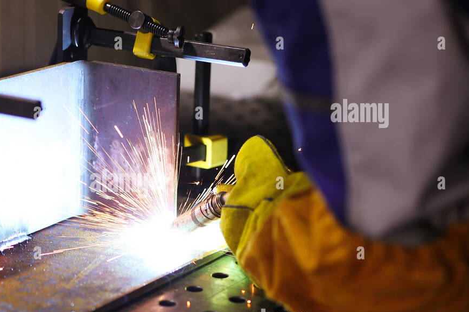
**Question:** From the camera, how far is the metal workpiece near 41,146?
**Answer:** The metal workpiece near 41,146 sits 51.0 inches from the camera.

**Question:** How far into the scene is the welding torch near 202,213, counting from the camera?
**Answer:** The z-distance from the camera to the welding torch near 202,213 is 47.7 inches.

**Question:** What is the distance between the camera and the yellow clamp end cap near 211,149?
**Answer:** From the look of it, the yellow clamp end cap near 211,149 is 57.4 inches from the camera.

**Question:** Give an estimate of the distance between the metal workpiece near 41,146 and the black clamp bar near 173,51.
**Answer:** The real-world distance between the metal workpiece near 41,146 and the black clamp bar near 173,51 is approximately 7.1 inches.

